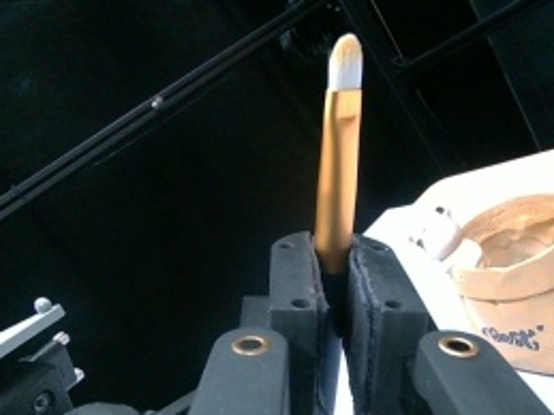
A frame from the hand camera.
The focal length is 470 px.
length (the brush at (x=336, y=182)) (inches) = 1.9
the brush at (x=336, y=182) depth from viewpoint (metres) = 0.094
